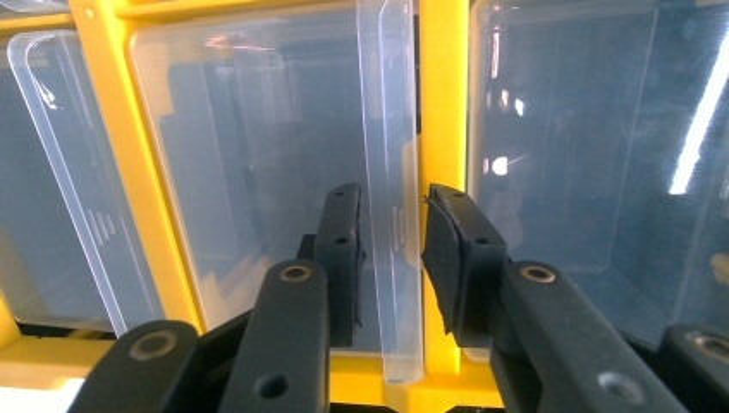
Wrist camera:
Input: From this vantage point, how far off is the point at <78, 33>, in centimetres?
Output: It's 10.3 centimetres away.
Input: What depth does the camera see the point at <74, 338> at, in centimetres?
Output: Around 15.7 centimetres.
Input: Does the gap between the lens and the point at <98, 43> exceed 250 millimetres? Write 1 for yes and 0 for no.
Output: 0
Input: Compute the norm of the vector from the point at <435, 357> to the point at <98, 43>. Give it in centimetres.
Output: That's roughly 13.9 centimetres.
